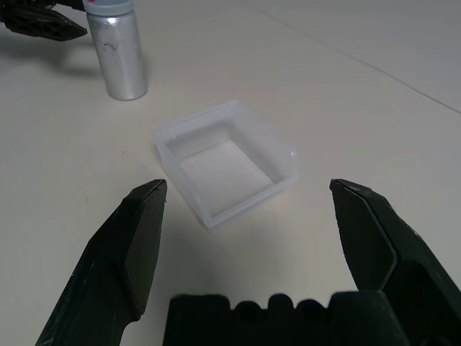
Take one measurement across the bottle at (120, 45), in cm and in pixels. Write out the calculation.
Actual span ≈ 4.8 cm
Edge pixels: (97, 52), (139, 41)
Span in the image = sqrt((139 - 97)^2 + (52 - 41)^2) = 43 px
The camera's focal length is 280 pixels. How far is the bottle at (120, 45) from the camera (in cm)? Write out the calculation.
Distance = focal length * actual span / span in the image = 280 * 4.8 / 43 = 31.3 cm
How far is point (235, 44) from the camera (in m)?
0.458
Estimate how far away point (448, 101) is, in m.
0.358
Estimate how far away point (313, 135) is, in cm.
31.0
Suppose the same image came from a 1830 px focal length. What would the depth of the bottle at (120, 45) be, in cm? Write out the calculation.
Distance = focal length * actual span / span in the image = 1830 * 4.8 / 43 = 204.3 cm
